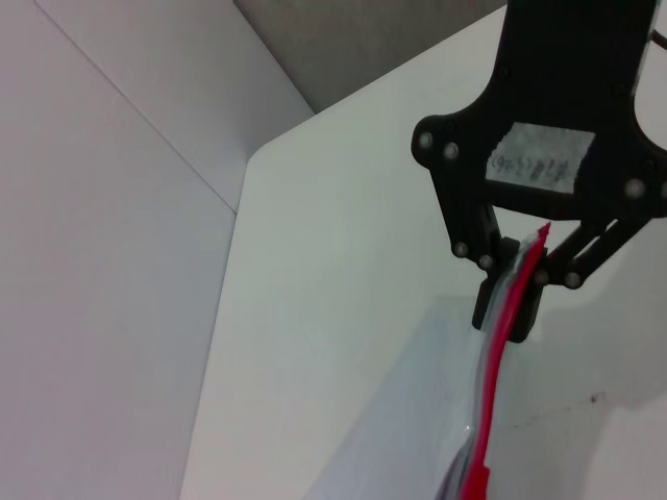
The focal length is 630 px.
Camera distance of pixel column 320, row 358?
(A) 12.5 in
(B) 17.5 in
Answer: (B) 17.5 in
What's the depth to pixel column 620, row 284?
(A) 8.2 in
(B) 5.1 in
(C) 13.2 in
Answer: (C) 13.2 in
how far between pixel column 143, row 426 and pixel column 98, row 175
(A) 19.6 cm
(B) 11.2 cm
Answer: (A) 19.6 cm
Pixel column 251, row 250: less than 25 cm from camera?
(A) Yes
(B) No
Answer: (B) No
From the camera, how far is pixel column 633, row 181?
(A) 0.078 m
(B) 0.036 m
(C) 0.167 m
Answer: (C) 0.167 m
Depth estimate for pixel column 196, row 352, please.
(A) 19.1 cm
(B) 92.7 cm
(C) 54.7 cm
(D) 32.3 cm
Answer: (C) 54.7 cm
